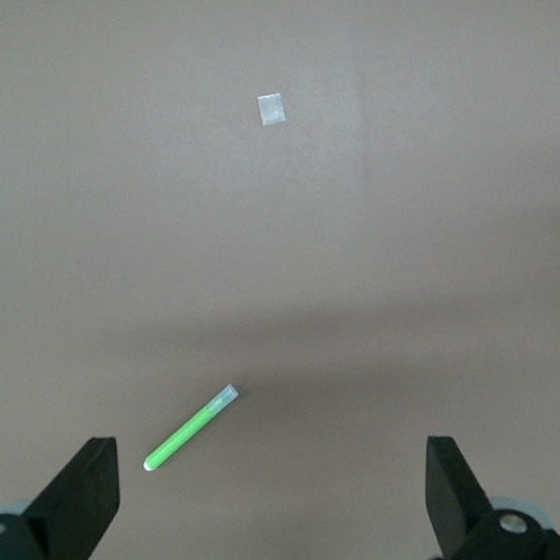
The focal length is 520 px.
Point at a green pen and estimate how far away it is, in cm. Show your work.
Pixel: (201, 418)
Opposite edges: (145, 469), (234, 388)
Apparent size = sqrt((234 - 145)^2 + (469 - 388)^2) = 120 px
Real size: about 13.6 cm
Depth = focal length * real size / apparent size = 520 * 13.6 / 120 = 58.9 cm
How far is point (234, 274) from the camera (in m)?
0.563
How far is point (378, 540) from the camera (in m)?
0.596
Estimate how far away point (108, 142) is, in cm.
54.8
